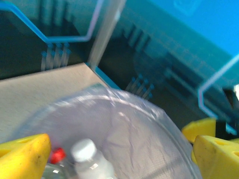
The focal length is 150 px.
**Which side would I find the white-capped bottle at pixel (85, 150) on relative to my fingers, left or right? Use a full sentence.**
Aligning the TCP with the white-capped bottle at pixel (85, 150) requires a shift to the left.

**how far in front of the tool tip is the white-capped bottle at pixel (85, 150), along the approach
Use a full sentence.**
Projected onto the approach axis, the distance from the fingertips to the white-capped bottle at pixel (85, 150) comes to 4.0 inches.

